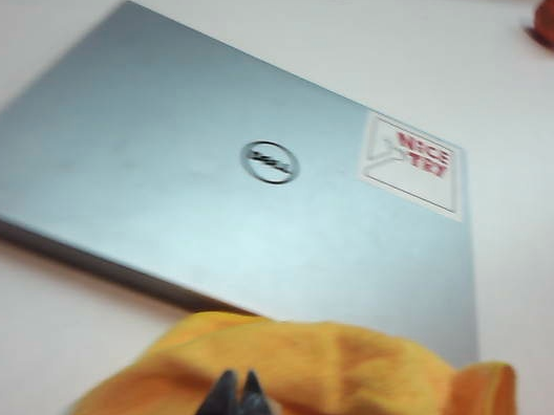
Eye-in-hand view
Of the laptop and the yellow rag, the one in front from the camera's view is the yellow rag.
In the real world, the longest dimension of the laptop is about 31.7 centimetres.
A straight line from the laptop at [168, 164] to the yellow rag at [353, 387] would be 17.6 centimetres long.
